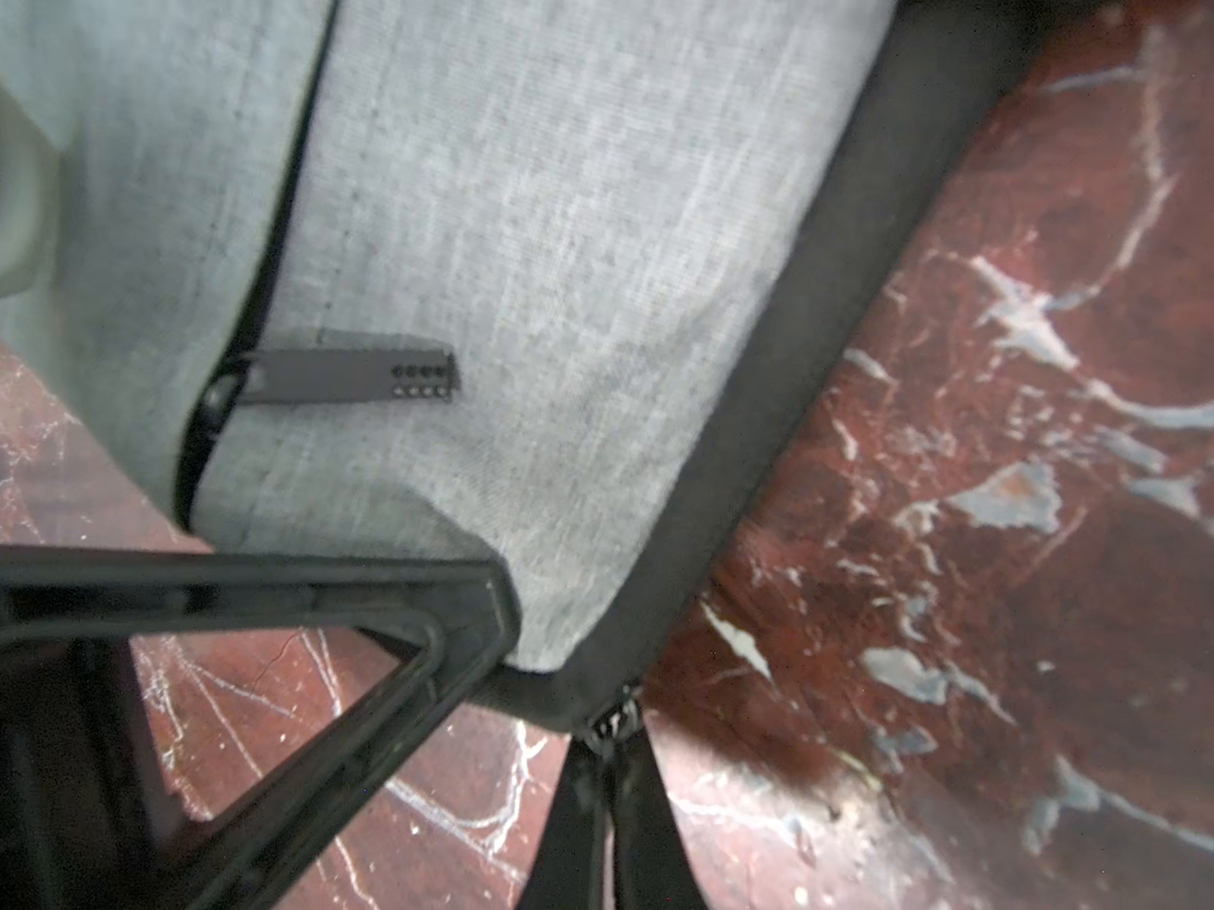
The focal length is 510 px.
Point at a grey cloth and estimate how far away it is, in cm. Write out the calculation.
Pixel: (565, 165)
Edge pixels: (302, 173), (739, 347)
Span in the image = √((739 - 302)² + (347 - 173)²) = 470 px
Physical span ≈ 7.6 cm
Distance = focal length · physical span / span in the image = 510 · 7.6 / 470 = 8.2 cm
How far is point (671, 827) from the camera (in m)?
0.07
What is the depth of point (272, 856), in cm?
7.5
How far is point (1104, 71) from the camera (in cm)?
6.9
